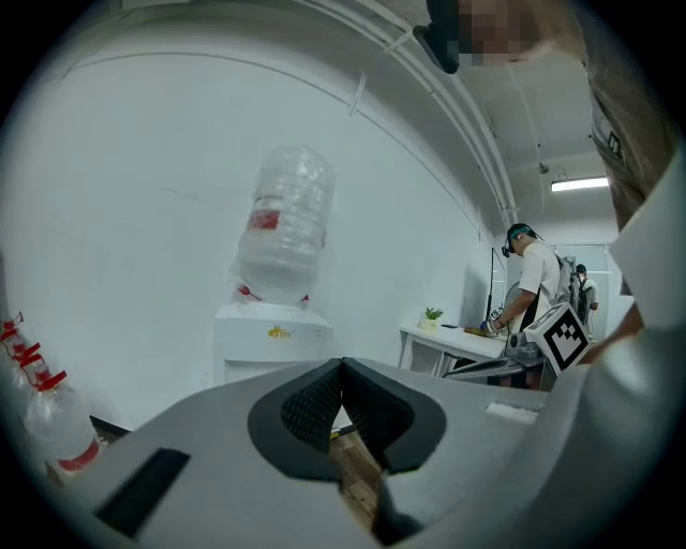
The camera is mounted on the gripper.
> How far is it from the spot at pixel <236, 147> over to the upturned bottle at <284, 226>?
~53.0 centimeters.
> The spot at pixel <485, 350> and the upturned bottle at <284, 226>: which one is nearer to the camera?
The upturned bottle at <284, 226>.
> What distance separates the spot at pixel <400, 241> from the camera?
~102.8 centimeters.
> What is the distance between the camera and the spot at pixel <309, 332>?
~39.9 centimeters.
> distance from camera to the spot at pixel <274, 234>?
~39.5 centimeters.
